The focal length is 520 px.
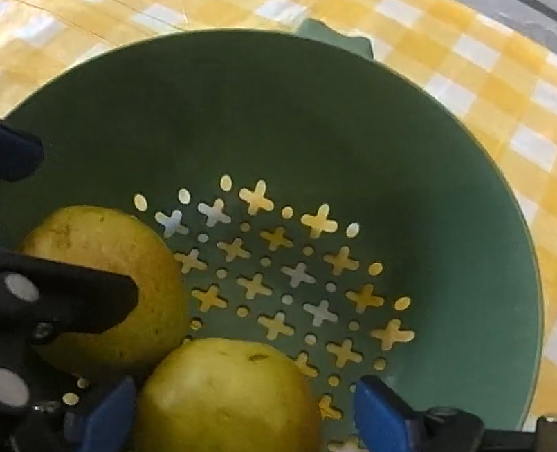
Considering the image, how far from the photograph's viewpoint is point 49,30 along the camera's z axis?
313mm

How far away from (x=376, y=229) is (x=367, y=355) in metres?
0.054

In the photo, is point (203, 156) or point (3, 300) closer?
point (3, 300)

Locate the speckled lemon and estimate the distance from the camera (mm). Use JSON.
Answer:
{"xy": [156, 298], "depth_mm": 170}

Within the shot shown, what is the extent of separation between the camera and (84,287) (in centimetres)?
11.3

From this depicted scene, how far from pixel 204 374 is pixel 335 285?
0.314 feet

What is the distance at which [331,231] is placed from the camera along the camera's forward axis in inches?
9.50

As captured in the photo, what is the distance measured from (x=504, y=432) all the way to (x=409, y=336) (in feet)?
0.390

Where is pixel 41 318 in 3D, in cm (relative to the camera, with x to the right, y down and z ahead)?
(-4.9, 1.9, 9.8)

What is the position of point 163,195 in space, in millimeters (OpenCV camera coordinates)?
(-53, -14, 237)

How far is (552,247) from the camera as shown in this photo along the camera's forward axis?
0.829 ft

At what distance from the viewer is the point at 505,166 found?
279mm

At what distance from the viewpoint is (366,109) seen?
200mm

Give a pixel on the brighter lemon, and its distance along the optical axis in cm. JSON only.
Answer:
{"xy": [229, 421], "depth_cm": 14.2}

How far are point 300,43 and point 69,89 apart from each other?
3.57 inches

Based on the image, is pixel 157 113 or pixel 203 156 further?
pixel 203 156

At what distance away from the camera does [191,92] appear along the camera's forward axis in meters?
0.207

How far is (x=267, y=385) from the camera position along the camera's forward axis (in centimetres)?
15.1

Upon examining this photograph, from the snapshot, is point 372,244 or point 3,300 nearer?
point 3,300
